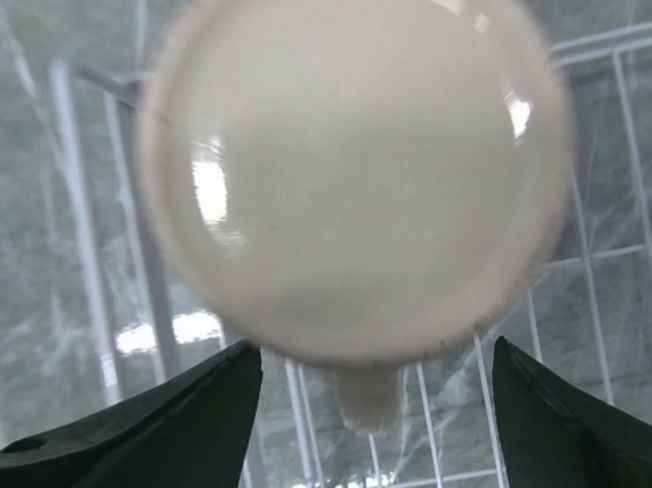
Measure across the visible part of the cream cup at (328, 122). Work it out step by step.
Real size ≈ 7.6 cm
Edges: (192, 2), (519, 291)
Apparent size = sqrt((519 - 192)^2 + (291 - 2)^2) = 436 px
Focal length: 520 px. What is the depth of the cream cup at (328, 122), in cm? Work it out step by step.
Distance from the camera = focal length * real size / apparent size = 520 * 7.6 / 436 = 9.1 cm
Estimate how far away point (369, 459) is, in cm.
28.1
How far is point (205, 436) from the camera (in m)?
0.11
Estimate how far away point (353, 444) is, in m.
0.28
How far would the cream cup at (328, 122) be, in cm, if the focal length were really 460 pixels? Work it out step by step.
Distance from the camera = focal length * real size / apparent size = 460 * 7.6 / 436 = 8.0 cm
